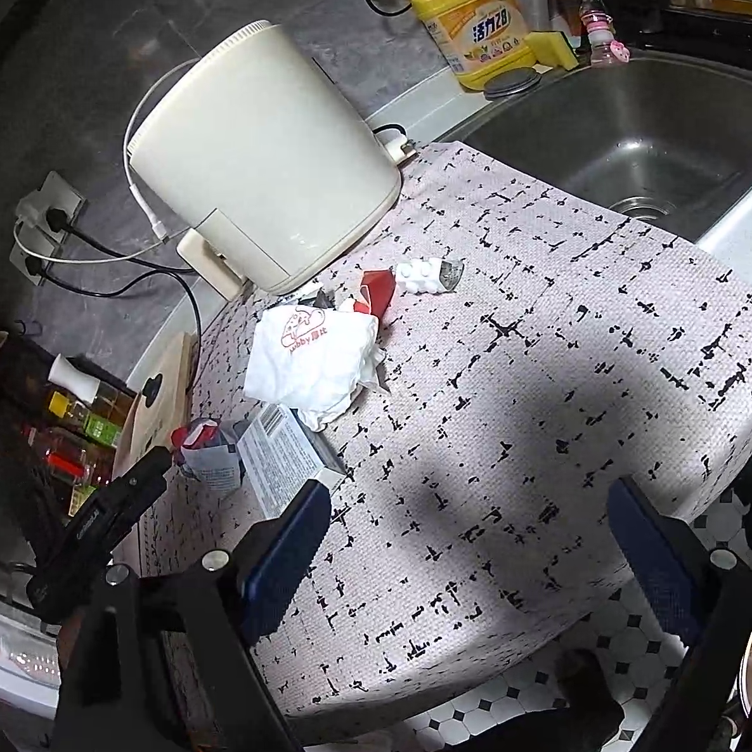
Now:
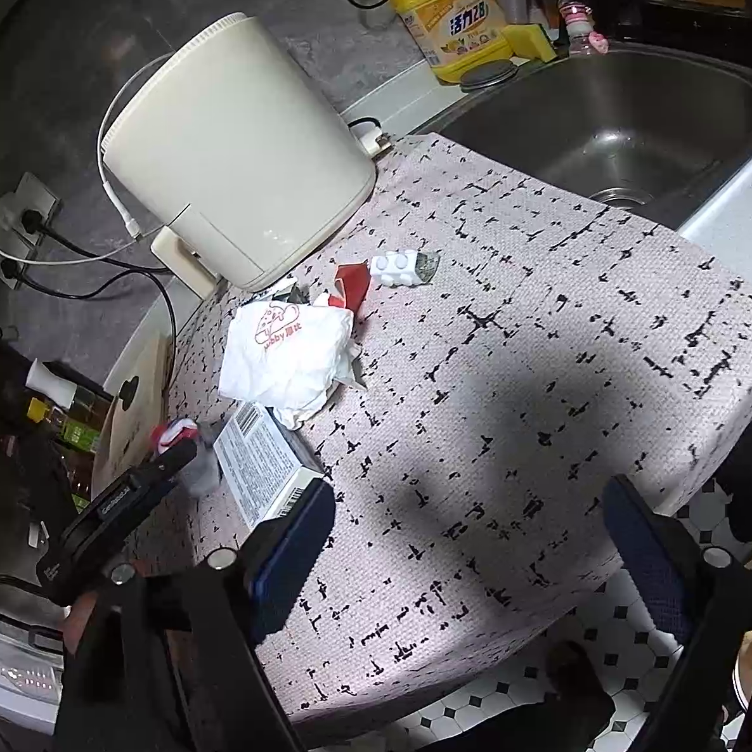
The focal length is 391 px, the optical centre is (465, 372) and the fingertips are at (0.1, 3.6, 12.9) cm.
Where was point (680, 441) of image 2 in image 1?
[693, 452]
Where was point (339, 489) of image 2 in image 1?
[360, 490]
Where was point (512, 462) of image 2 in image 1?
[529, 468]
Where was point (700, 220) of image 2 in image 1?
[718, 233]
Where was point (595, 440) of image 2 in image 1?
[610, 449]
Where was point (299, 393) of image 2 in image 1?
[323, 396]
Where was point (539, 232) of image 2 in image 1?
[562, 242]
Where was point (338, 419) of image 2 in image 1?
[362, 422]
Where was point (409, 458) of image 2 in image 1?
[430, 462]
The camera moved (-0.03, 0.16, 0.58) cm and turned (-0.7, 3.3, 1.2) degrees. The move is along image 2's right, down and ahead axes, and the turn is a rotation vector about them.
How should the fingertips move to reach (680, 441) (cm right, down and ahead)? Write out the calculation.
In image 1: (693, 452)
Lens distortion: too large to triangulate
Estimated depth ~ 15.8 cm
Right of the camera ~ 9.8 cm
Down from the camera ~ 3.2 cm
From the fingertips = (right, down, depth) - fingertips = (9.8, 3.2, 15.8) - (0.1, 3.6, 12.9) = (9.7, -0.4, 2.9) cm
Would the fingertips close on that exact spot? no
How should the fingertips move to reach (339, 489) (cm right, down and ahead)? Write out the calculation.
In image 1: (360, 490)
Lens distortion: small
Corrected for the turn = (360, 490) rotated by (0.7, -3.3, -1.2) degrees = (338, 489)
Shift in x = 338 - 339 = -1 px, too small to triangulate
Estimated depth ~ 22.6 cm
Right of the camera ~ -7.8 cm
Down from the camera ~ 7.2 cm
From the fingertips = (right, down, depth) - fingertips = (-7.8, 7.2, 22.6) - (0.1, 3.6, 12.9) = (-7.9, 3.6, 9.7) cm
Would the fingertips close on that exact spot? no
